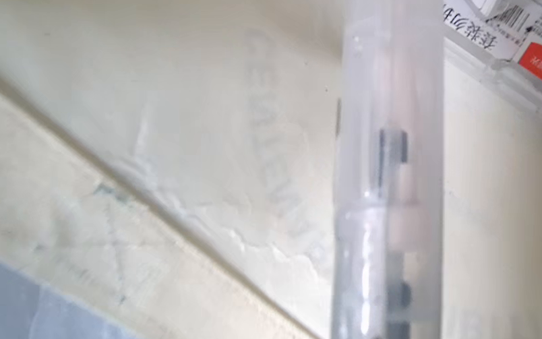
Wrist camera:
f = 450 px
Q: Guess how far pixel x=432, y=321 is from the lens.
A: About 7 cm.
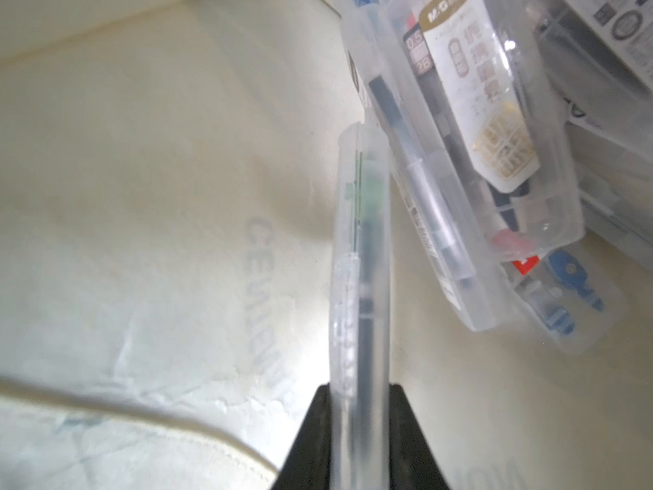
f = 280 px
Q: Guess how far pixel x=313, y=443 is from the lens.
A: About 7 cm.
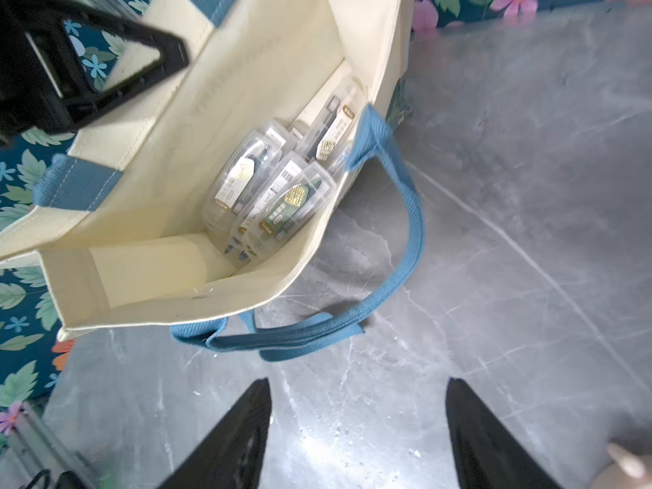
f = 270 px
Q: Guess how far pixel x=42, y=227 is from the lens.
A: About 21 cm.
